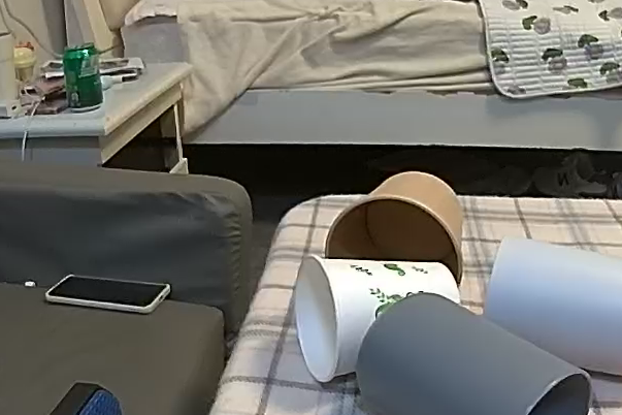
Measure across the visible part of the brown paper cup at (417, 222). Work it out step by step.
Physical span ≈ 7.4 cm
Edges: (347, 208), (462, 232)
Span in pixels = √((462 − 347)² + (232 − 208)²) = 117 px
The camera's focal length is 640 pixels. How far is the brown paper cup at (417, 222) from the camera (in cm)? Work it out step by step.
Distance from the camera = focal length × physical span ÷ span in pixels = 640 × 7.4 ÷ 117 = 40.5 cm
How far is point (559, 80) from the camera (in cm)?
145.4
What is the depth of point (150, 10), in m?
1.462
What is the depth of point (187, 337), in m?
0.730
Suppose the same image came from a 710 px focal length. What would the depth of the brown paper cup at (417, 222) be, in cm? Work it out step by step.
Distance from the camera = focal length × physical span ÷ span in pixels = 710 × 7.4 ÷ 117 = 44.9 cm
